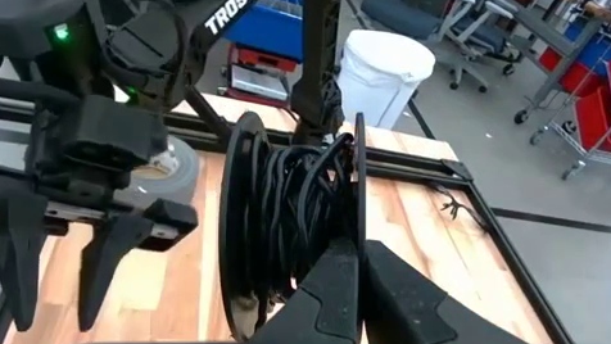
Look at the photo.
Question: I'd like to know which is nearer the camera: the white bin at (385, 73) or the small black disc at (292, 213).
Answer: small black disc

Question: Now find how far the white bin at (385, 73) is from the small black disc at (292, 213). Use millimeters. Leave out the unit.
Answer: 1800

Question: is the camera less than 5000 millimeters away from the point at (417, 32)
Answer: yes

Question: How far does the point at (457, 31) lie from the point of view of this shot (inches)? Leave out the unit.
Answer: 136.2

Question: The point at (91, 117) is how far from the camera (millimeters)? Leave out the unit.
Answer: 256

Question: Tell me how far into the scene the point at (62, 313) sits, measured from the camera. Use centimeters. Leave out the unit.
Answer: 44.5

